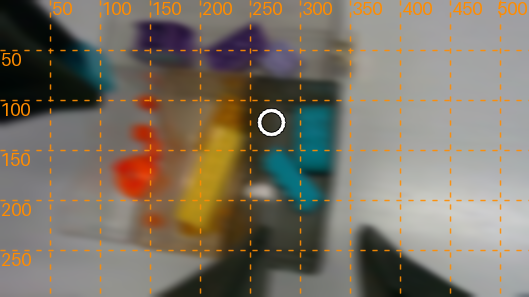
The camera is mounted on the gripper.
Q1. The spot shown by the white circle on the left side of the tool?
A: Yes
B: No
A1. A: Yes

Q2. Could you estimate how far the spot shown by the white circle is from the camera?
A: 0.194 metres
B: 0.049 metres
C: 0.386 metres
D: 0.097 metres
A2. C: 0.386 metres

